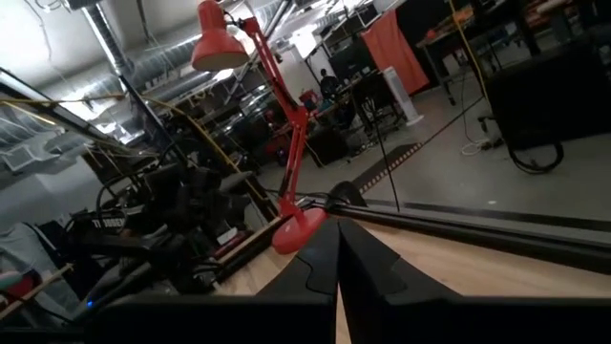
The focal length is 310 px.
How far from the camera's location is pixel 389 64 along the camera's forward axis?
4363mm

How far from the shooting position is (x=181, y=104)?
4.845 m

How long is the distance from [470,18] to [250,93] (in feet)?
11.257

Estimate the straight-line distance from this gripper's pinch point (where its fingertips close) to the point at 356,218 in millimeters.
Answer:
544

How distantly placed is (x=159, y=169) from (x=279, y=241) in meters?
0.297

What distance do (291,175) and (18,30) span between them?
366.0 centimetres

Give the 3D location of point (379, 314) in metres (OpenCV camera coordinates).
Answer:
(0.014, 0.029, 0.063)

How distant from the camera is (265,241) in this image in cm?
80.2

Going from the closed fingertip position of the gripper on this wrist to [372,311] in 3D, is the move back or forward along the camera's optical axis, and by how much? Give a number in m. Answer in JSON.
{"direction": "back", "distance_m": 0.042}

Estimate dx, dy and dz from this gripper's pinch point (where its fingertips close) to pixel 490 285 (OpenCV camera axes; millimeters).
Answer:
(177, 98, 211)

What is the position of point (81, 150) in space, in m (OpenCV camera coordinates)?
(-3.238, -0.323, 4.376)

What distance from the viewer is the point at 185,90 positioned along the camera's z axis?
15.579 ft

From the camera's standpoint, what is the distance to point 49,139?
416.4cm

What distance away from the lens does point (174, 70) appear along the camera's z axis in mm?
4385

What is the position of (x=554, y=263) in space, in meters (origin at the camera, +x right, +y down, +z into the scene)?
(0.241, 0.088, 0.302)

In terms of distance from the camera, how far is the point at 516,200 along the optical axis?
5.581 feet

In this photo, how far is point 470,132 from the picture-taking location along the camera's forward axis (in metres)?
2.994

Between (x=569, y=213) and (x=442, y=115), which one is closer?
(x=569, y=213)

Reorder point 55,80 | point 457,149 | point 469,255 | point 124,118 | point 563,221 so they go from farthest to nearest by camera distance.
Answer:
point 124,118, point 55,80, point 457,149, point 563,221, point 469,255

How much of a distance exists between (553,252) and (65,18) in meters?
4.116

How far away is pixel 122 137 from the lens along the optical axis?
4.558 meters

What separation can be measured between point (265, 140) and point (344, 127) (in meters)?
1.285

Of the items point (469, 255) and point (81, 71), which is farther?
point (81, 71)

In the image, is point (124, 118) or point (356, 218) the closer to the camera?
point (356, 218)

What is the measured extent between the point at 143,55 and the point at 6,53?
50.22 inches

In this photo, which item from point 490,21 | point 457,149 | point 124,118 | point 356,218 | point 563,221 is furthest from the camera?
point 124,118

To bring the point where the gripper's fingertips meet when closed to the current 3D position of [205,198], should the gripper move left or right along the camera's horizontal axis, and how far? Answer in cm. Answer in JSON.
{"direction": "left", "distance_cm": 21.6}
